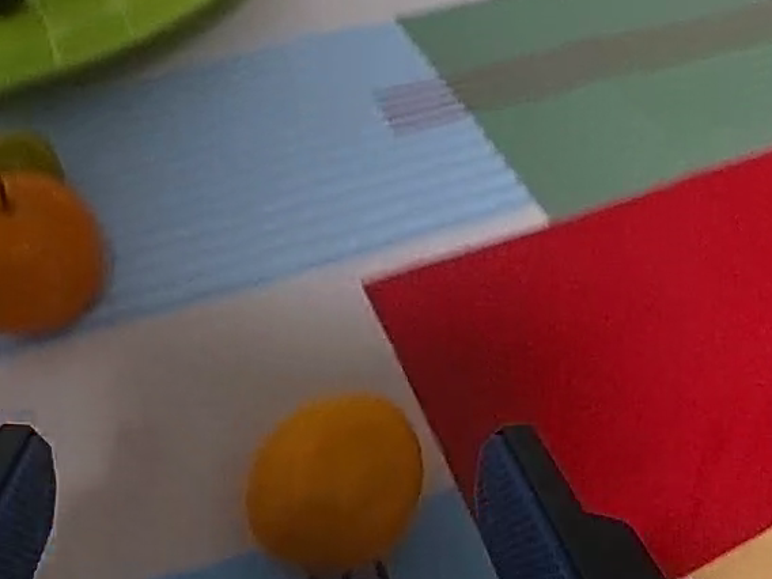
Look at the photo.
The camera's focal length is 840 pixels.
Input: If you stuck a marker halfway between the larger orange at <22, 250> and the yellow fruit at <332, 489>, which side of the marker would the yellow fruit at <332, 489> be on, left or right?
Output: Right.
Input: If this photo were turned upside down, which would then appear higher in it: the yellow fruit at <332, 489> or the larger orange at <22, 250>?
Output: The yellow fruit.
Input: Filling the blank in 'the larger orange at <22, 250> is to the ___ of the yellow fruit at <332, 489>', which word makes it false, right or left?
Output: Right.
